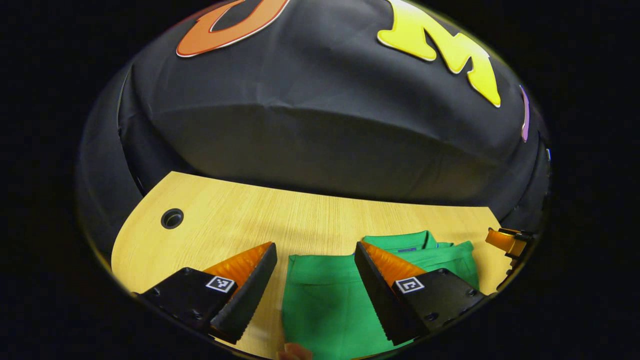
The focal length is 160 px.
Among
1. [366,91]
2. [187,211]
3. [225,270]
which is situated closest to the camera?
[225,270]

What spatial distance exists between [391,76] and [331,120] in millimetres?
123

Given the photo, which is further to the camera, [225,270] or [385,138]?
[385,138]

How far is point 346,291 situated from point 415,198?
275mm

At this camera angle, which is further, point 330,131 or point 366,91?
point 330,131

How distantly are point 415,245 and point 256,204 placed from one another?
282 millimetres

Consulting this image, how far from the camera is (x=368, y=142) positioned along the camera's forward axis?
9.16 inches

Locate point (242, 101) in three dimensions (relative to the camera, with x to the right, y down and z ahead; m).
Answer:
(-0.119, -0.143, 0.197)

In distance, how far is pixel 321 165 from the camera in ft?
0.885

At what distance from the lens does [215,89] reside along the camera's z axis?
0.585 ft

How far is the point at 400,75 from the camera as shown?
15.9 centimetres

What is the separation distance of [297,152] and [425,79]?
0.257m

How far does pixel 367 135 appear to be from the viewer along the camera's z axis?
22.5 cm

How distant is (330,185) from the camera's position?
0.299 meters

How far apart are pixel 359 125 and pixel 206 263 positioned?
309 millimetres

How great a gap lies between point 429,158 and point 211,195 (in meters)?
0.416

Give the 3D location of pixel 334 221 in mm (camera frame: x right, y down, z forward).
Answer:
(24, 73, 253)

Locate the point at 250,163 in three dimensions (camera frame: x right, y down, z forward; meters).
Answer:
(-0.128, -0.040, 0.274)

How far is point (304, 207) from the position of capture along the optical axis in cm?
27.1

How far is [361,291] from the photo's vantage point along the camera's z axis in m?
0.148

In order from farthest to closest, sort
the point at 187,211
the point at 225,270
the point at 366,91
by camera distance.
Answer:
1. the point at 187,211
2. the point at 366,91
3. the point at 225,270

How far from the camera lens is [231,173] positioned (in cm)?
29.1

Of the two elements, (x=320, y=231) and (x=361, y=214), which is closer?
(x=320, y=231)
